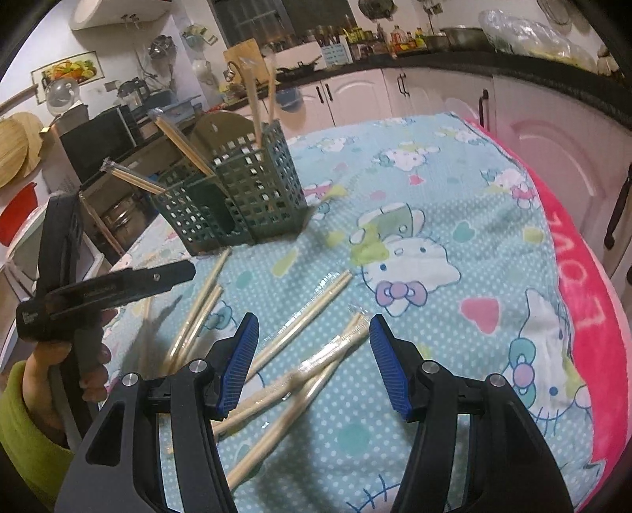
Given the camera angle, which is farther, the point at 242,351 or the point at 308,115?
the point at 308,115

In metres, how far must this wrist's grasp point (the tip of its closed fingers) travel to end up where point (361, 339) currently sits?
0.050

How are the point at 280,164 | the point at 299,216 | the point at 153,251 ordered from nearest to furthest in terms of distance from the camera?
1. the point at 280,164
2. the point at 299,216
3. the point at 153,251

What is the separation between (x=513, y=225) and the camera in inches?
6.90

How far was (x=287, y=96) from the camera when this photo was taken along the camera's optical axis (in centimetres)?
132.3

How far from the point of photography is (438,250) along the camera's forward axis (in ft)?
0.638

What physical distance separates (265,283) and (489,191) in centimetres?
27.5

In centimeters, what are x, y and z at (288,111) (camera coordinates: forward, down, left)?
(142.5, -101.3, 17.1)

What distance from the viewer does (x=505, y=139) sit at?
339 mm

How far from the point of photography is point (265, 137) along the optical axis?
20.6cm

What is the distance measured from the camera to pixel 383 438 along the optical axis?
10.6 cm

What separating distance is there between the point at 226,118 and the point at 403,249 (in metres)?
0.258

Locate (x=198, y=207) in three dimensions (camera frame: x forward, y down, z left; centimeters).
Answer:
(26.4, -6.3, 14.0)

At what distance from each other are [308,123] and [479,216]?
5.205ft

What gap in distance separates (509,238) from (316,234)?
0.198 metres

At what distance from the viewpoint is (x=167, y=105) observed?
124.6 cm

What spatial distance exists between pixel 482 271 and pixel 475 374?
3.42 inches

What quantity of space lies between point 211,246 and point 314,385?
239mm

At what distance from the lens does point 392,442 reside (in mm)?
102

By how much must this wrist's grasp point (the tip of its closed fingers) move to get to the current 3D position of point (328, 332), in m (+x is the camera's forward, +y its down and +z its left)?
(0.047, 0.018, -0.009)

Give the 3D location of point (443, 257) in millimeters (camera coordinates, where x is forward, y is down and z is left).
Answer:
(187, -2, -111)

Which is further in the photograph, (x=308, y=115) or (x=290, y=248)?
(x=308, y=115)

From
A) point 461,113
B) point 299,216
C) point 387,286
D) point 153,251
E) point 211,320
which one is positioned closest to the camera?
point 387,286

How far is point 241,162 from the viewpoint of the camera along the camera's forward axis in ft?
0.728

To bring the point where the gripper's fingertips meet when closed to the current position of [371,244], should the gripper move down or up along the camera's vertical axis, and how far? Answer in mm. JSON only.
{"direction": "up", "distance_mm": 51}

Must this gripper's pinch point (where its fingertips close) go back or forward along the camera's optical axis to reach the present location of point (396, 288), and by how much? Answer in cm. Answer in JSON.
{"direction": "forward", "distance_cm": 5.4}
